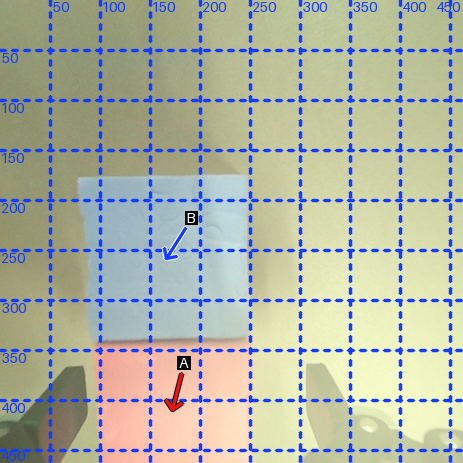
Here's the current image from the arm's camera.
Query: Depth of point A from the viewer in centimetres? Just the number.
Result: 13.7
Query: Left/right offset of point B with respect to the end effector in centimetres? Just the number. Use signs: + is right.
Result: -0.9
